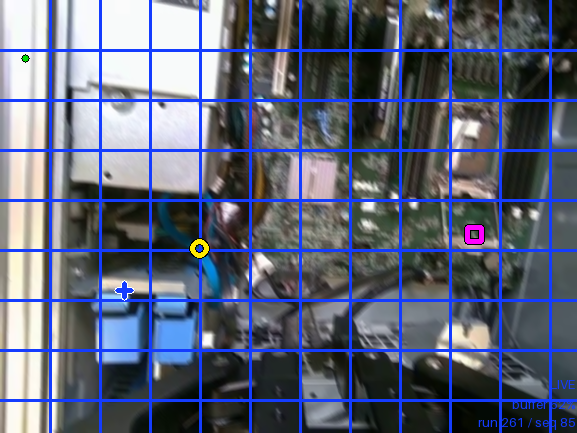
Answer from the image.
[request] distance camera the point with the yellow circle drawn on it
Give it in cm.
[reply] 24.2 cm
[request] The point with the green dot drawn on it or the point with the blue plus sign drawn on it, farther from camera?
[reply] the point with the blue plus sign drawn on it
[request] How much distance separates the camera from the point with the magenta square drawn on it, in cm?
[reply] 36.8 cm
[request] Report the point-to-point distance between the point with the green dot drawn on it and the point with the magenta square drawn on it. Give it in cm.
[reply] 38.4 cm
